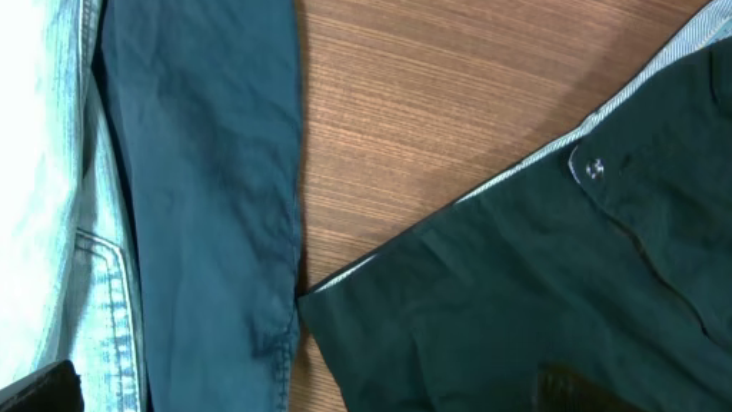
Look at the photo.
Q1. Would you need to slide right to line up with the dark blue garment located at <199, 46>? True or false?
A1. false

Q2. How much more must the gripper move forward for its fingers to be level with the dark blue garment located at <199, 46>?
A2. 213mm or so.

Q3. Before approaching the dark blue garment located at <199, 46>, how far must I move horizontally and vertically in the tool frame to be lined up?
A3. Shift 64mm to the left and 44mm up.

